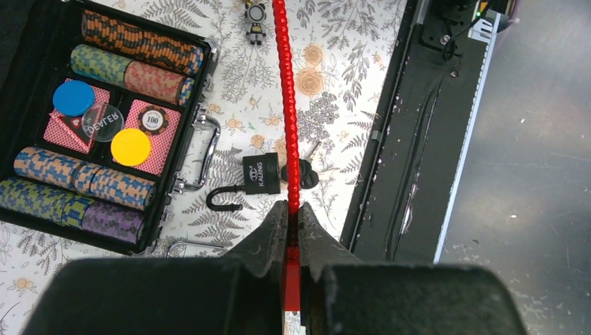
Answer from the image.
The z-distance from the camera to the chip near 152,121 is 396 mm.
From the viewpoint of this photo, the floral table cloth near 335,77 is 447 mm away.
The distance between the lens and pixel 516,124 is 465 mm.
